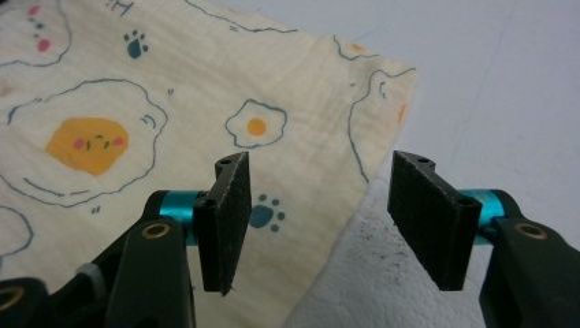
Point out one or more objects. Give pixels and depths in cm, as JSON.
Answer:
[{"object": "cloth", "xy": [138, 103], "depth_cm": 15.6}]

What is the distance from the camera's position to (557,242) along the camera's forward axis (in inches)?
2.43

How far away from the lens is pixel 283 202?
12.7cm

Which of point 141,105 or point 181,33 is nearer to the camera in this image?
point 141,105

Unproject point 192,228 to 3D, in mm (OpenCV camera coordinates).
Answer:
(-23, 15, 71)

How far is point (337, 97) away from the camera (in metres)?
0.16

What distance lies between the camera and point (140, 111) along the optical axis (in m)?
0.15

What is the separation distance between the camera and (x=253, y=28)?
0.626ft

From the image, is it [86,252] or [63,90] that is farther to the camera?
[63,90]

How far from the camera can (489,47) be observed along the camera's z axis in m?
0.18

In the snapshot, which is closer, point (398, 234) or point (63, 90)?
point (398, 234)

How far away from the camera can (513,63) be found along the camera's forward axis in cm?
17.4

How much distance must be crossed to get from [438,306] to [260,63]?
5.77 inches

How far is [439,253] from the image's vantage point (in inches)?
2.85

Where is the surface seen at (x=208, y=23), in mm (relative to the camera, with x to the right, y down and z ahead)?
(-50, -88, 185)

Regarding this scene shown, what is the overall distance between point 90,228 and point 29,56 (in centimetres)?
12.8

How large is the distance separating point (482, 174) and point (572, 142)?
0.05 m

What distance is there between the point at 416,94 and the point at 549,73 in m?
0.08
